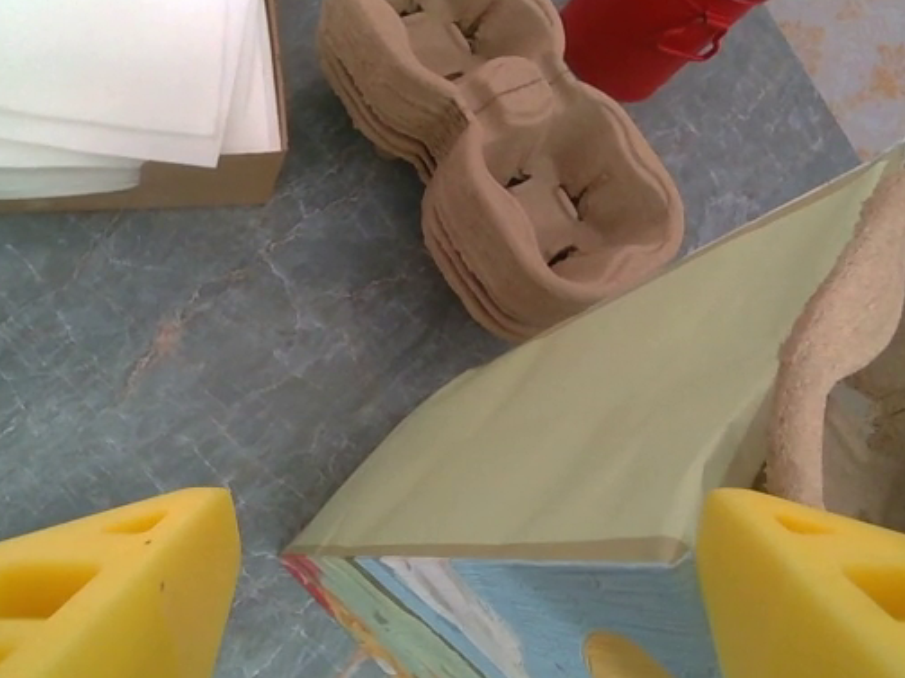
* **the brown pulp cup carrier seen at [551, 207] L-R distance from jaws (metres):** right by 0.043
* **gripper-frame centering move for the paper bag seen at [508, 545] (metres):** right by 0.008 and down by 0.040
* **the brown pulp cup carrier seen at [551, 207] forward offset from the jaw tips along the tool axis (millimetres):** 273
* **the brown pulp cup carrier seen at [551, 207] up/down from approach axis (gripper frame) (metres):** down by 0.064
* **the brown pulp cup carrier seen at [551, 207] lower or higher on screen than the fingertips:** higher
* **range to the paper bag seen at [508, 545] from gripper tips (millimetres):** 52
